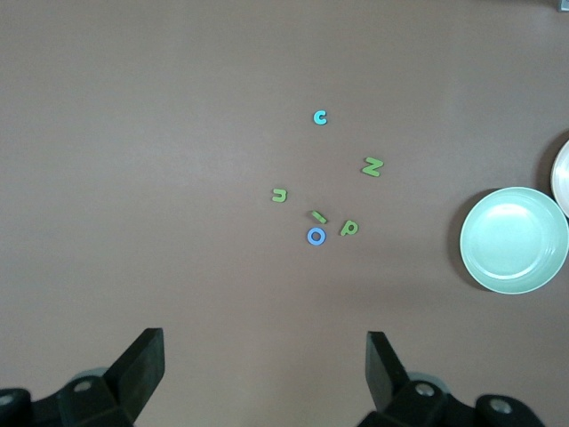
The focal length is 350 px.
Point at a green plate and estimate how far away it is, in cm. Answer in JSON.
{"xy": [514, 236], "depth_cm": 64.6}
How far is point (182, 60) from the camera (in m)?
0.642
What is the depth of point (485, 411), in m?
0.094
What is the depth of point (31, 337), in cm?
68.8
